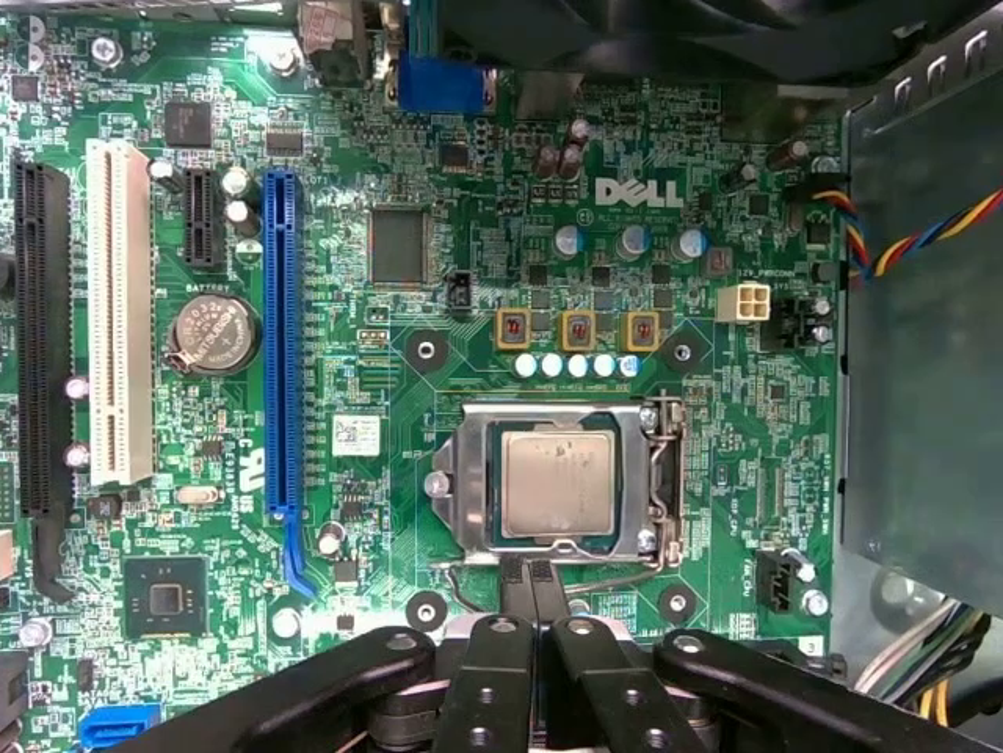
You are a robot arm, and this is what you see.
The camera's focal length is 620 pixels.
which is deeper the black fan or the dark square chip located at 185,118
dark square chip
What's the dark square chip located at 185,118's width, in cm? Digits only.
1.2
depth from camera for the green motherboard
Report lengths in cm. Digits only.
17.7
